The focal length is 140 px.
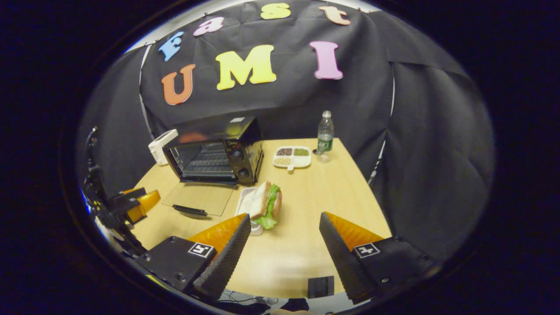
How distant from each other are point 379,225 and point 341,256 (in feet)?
1.051

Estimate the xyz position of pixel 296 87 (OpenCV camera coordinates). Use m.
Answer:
(0.077, -0.426, 0.634)

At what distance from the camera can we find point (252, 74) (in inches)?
23.92

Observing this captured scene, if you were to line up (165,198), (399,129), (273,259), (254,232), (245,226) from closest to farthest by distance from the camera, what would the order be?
(245,226) → (273,259) → (254,232) → (165,198) → (399,129)

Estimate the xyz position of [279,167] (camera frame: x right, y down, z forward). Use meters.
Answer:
(-0.008, 0.033, 0.543)

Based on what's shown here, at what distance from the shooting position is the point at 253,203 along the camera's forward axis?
0.930 feet

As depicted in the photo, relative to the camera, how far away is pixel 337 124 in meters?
0.732

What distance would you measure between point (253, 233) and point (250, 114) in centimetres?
67.0

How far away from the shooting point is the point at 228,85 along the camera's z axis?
642 millimetres

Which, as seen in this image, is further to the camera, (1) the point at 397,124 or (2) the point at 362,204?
(1) the point at 397,124

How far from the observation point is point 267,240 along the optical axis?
0.942 feet

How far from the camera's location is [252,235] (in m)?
0.301

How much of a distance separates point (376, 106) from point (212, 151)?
93.3 centimetres

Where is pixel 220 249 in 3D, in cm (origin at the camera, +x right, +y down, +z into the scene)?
(-4.4, 7.3, 7.5)

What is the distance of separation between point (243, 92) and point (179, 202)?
674 mm

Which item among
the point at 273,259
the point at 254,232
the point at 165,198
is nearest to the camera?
the point at 273,259

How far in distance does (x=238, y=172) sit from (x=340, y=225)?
380 mm

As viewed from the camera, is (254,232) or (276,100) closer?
(254,232)

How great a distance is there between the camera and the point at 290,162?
55.9cm

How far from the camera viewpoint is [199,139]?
1.255 ft

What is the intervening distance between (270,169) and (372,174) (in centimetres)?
85.4

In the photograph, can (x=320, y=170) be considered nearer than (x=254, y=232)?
No

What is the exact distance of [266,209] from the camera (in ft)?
0.853
